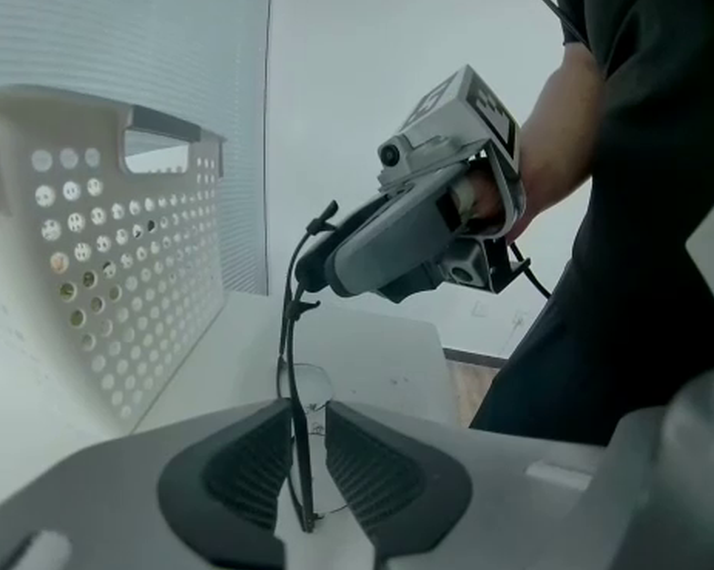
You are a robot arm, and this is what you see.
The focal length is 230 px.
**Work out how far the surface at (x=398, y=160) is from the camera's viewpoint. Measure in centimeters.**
The depth is 17.1 cm.

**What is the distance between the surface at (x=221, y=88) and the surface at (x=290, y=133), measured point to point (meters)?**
Straight line: 0.332 m.

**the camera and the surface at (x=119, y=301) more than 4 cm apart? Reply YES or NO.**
YES

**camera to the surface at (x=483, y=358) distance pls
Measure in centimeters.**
Close to 140.8 cm.

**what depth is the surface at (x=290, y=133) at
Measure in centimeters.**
Roughly 80.6 cm from the viewpoint.

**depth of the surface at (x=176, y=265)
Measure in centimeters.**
Around 16.1 cm.

